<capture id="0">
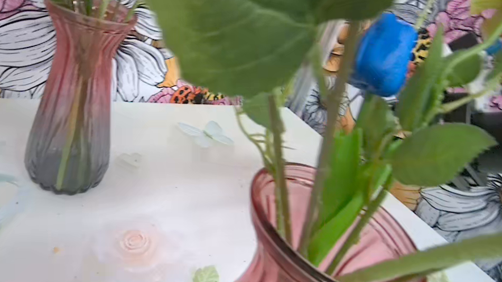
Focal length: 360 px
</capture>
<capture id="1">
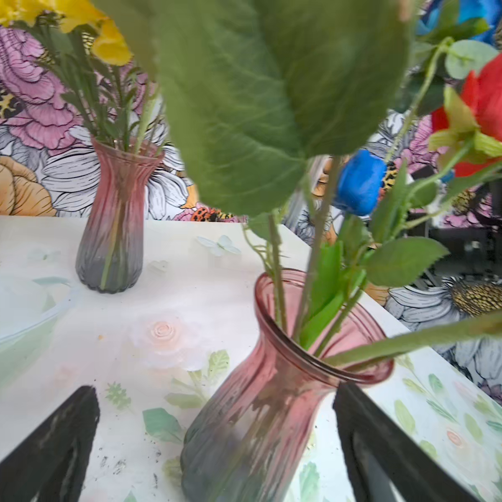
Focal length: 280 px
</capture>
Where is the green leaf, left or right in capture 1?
right

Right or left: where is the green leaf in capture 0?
right

